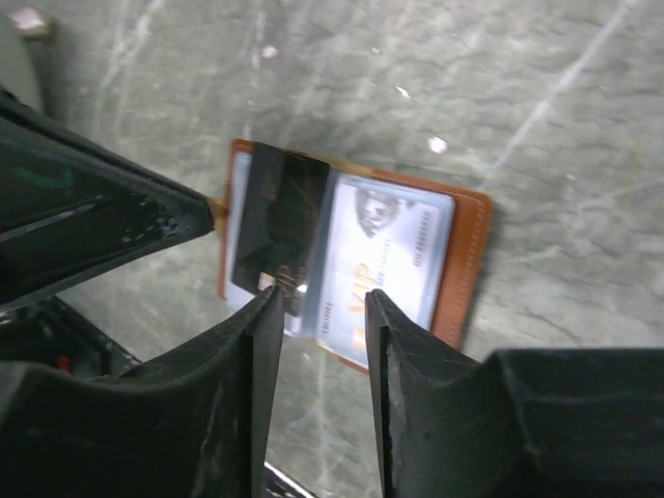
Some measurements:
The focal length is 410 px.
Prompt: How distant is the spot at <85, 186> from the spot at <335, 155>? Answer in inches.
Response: 4.5

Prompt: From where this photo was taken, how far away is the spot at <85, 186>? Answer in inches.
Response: 5.7

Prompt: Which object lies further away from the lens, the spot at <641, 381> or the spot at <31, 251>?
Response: spot at <31, 251>

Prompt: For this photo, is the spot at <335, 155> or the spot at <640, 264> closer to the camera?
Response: spot at <640, 264>

